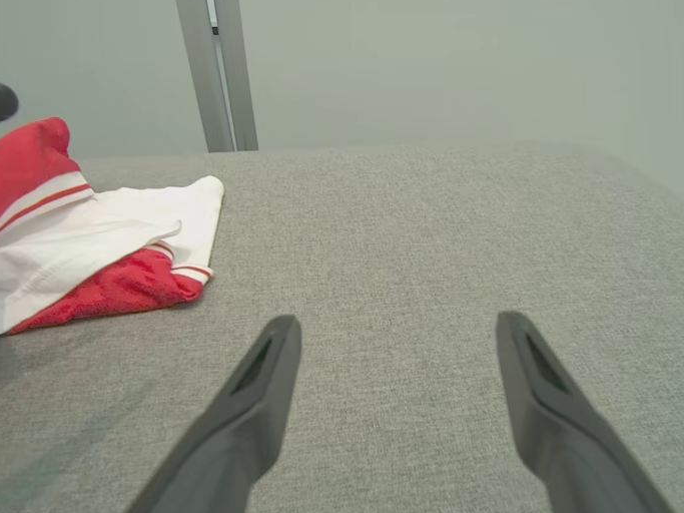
Need to know the nearer one: the surface at (8, 413) or the surface at (386, 197). Format: JSON Answer: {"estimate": "surface at (8, 413)"}
Compared to the surface at (238, 286), how much farther from the lens is the surface at (623, 64), in inches? Format: JSON Answer: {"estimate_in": 17.3}
I want to know how far the surface at (330, 463) is from the camera. Use inches. Format: JSON Answer: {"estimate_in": 7.5}
please estimate depth for the surface at (172, 70)
Use inches. Format: JSON Answer: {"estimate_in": 27.5}
Now find how far the surface at (238, 286) is from the surface at (8, 413). Use inches. Format: JSON Answer: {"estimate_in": 4.6}
